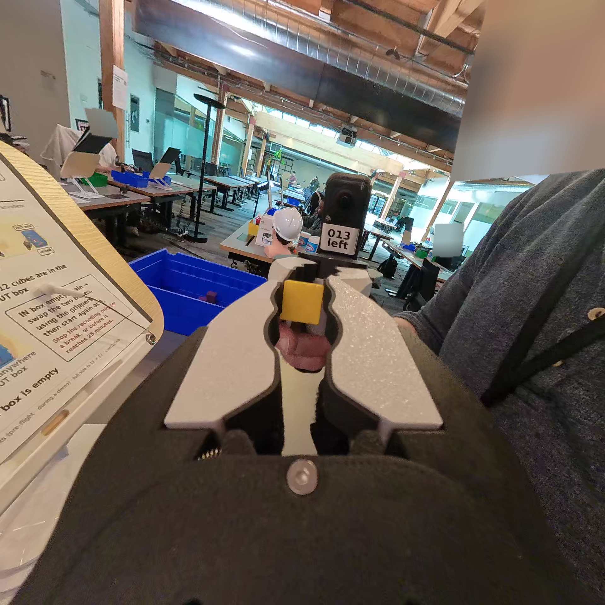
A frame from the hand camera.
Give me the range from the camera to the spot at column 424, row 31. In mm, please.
2412 millimetres
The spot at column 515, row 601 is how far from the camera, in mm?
36 millimetres
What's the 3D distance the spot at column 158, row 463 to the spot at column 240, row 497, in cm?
2.2 centimetres
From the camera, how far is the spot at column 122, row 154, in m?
3.803 metres
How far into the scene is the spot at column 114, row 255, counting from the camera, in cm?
29.4 centimetres
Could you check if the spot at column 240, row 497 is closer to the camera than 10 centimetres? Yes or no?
yes
